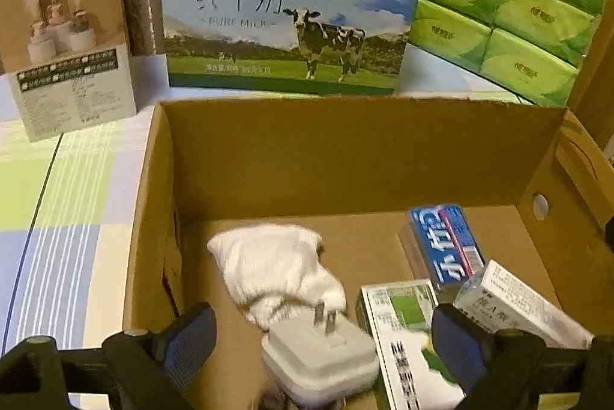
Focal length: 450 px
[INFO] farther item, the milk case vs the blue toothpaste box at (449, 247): the milk case
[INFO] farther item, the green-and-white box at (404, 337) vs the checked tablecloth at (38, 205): the checked tablecloth
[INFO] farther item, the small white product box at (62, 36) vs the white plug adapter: the small white product box
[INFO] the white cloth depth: 31.0cm
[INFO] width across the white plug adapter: 7.4cm
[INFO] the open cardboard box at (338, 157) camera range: 35.1cm
